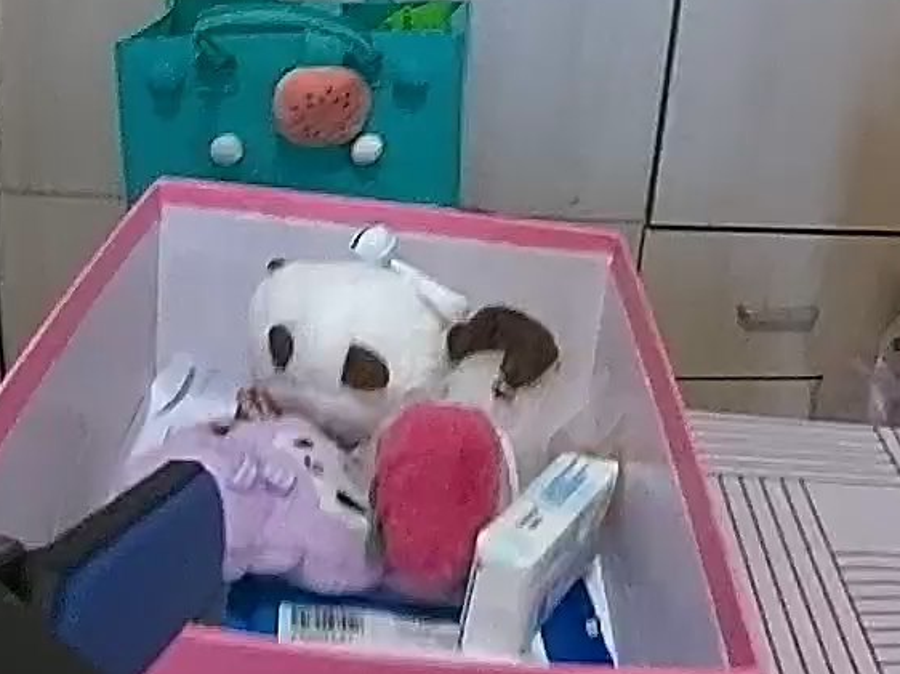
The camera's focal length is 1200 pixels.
> If this photo is mirrored horizontally, which side of the purple plush will the red-pink fuzzy ball be on, left or right?
Left
> To approach the red-pink fuzzy ball from the side away from the purple plush, do I come in from the left or right, in the camera view?
Right
